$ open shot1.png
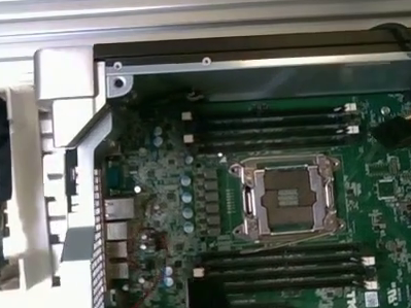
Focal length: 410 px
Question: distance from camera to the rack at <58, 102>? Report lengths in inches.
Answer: approximately 8.7 inches

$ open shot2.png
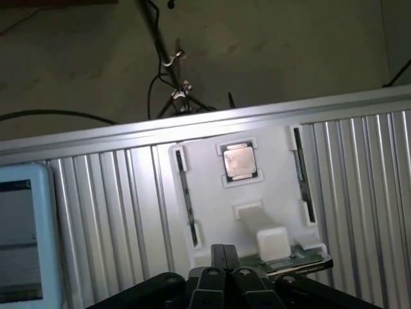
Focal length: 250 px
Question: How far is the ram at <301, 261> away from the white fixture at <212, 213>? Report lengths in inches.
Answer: approximately 5.3 inches

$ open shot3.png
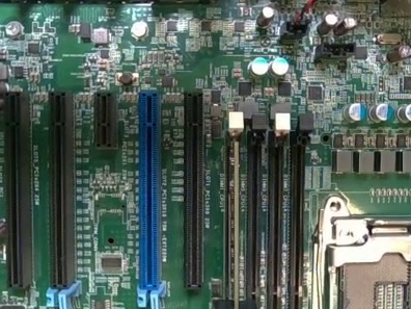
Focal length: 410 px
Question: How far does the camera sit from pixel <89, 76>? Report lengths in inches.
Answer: approximately 7.6 inches

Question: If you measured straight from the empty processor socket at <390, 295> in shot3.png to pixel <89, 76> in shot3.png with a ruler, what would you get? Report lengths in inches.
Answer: approximately 7.0 inches

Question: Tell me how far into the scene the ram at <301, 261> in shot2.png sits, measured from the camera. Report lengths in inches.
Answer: approximately 12.2 inches

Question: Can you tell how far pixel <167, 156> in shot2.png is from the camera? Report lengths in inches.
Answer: approximately 14.9 inches

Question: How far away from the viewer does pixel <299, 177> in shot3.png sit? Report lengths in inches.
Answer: approximately 7.7 inches

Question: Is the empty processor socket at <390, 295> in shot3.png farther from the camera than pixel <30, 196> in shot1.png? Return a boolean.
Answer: false

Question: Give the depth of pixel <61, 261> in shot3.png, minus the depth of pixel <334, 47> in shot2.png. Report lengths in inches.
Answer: -41.8 inches

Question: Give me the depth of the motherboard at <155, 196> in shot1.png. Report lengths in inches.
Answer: approximately 14.5 inches

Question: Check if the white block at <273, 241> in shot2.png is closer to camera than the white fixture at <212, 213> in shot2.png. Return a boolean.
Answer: true

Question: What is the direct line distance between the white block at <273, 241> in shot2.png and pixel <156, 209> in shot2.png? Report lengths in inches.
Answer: approximately 7.9 inches

